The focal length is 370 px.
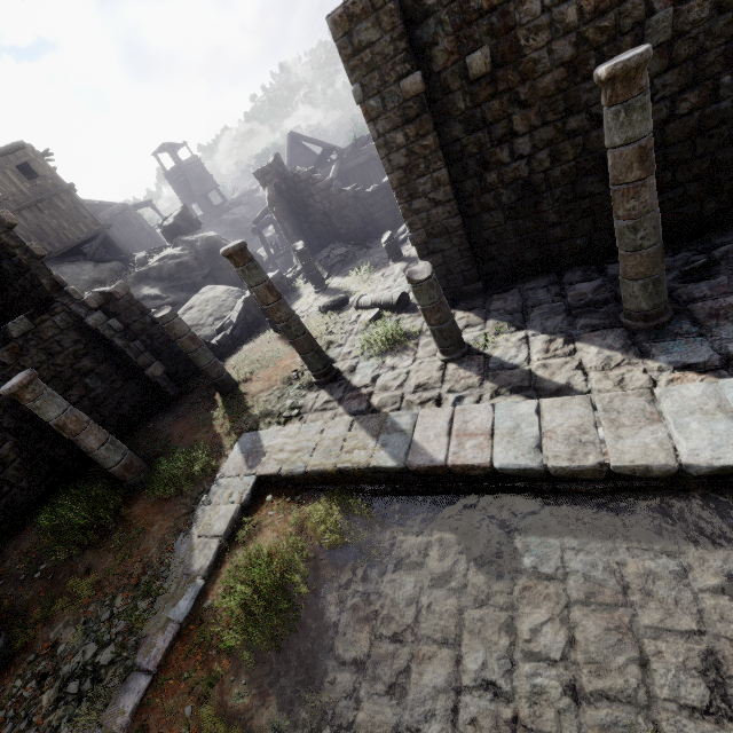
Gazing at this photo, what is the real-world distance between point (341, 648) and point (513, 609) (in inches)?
88.6

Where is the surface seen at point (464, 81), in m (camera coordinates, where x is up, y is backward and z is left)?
(5.58, -7.19, -1.92)

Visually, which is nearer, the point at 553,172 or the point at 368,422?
the point at 368,422

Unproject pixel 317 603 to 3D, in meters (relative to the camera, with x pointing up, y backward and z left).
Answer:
(-3.48, -5.39, 0.72)

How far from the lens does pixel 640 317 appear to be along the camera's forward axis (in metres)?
6.17

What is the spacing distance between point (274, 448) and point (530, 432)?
5030 millimetres

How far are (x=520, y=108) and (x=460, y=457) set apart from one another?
6875mm

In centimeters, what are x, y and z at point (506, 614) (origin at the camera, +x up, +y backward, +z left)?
(-286, -422, -162)

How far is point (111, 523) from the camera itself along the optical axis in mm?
7902

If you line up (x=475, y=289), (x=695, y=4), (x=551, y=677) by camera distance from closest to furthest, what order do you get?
1. (x=551, y=677)
2. (x=695, y=4)
3. (x=475, y=289)

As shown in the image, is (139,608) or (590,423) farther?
(139,608)

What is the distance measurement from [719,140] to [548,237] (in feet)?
10.3

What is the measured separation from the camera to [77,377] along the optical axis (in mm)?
10062

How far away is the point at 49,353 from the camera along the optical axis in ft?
31.6

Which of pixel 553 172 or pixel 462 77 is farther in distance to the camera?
pixel 553 172

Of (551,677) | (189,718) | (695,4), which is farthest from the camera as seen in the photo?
(695,4)

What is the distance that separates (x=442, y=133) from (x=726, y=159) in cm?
534

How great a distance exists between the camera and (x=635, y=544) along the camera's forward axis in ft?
13.8

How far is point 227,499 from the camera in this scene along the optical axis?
7262mm

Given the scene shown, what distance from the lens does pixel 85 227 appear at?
2464cm

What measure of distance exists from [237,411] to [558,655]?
8398mm

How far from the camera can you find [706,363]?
206 inches

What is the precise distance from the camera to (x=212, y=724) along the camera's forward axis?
4.51 m
